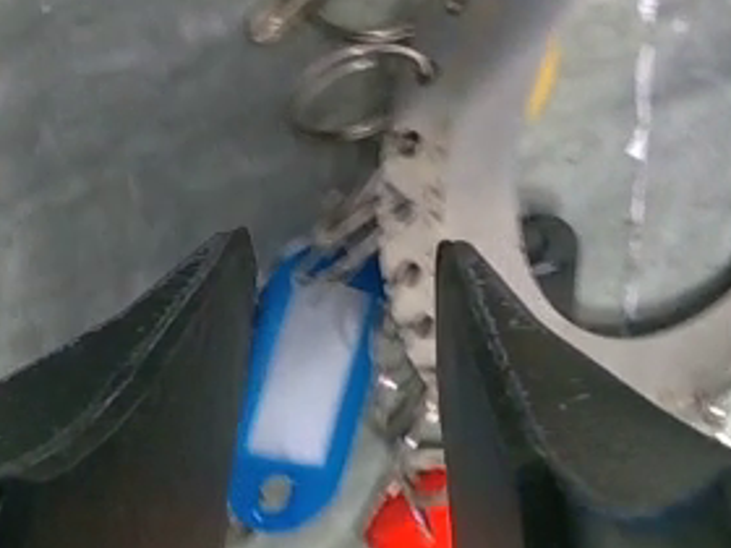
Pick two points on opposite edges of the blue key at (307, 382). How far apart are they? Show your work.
Actual size ≈ 4.2 cm
Edges: (284, 532), (323, 282)
Size in the image = √((323 - 284)² + (532 - 282)²) = 253 px
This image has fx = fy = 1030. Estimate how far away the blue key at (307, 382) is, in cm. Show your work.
Depth = focal length × actual size / size in the image = 1030 × 4.2 / 253 = 17.1 cm
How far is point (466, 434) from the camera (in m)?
0.100
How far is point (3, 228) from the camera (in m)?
0.143
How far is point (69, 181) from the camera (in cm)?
14.6
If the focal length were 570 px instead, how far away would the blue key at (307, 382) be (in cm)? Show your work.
Depth = focal length × actual size / size in the image = 570 × 4.2 / 253 = 9.5 cm
